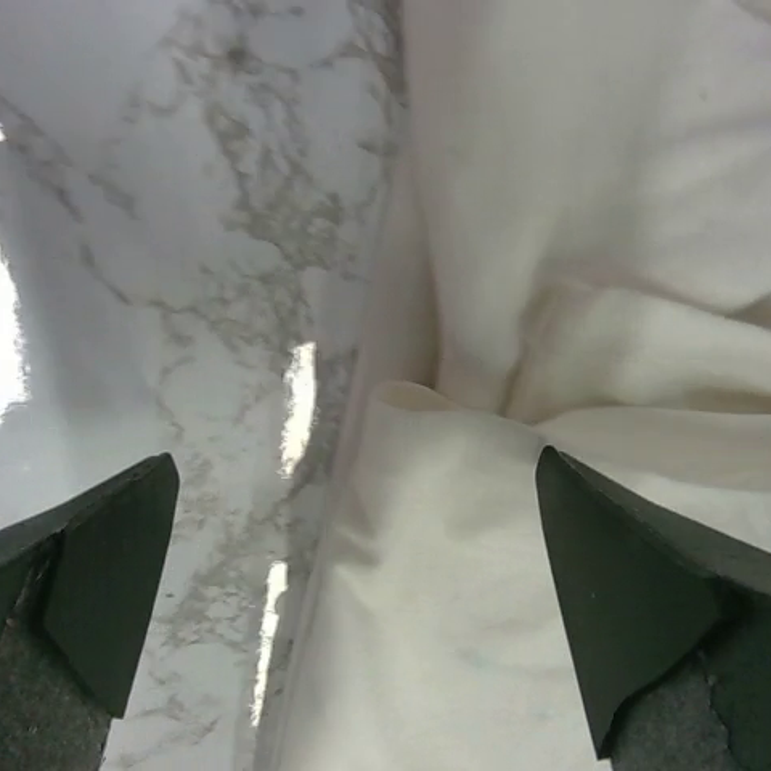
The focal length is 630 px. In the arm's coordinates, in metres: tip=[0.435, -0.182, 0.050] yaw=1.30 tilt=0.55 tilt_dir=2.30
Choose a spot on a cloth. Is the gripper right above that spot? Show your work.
Cloth: at (628, 196)
Spot straight below the gripper: (316, 404)
Error right in the picture: about 0.073 m
Error up in the picture: about 0.058 m
Picture right, in the arm's axes = (cos(yaw), sin(yaw)) = (cos(1.30), sin(1.30)) = (0.267, 0.964)
Picture up, in the arm's axes = (-sin(yaw), cos(yaw)) = (-0.964, 0.267)
Move = error right * picture right + error up * picture up = 0.073 * (0.267, 0.964) + 0.058 * (-0.964, 0.267) = (-0.036, 0.086) m
New position = tip + move = (0.435, -0.182) + (-0.036, 0.086) = (0.399, -0.096) m
Distance to move = sqrt((-0.036)^2 + 0.086^2) = 0.093 m
Lined up (within 0.02 m)? 0.093 >= 0.02, so no
